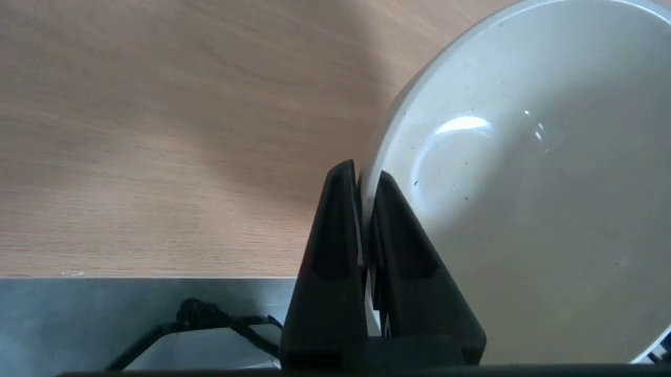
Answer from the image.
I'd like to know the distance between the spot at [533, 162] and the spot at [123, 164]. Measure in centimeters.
about 17.7 centimeters
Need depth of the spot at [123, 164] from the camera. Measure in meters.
about 0.137 meters
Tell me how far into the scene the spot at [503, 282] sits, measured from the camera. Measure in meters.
about 0.151 meters
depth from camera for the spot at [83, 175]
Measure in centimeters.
about 13.0 centimeters
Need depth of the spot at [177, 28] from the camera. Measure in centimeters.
about 15.4 centimeters
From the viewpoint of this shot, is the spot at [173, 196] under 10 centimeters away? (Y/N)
N
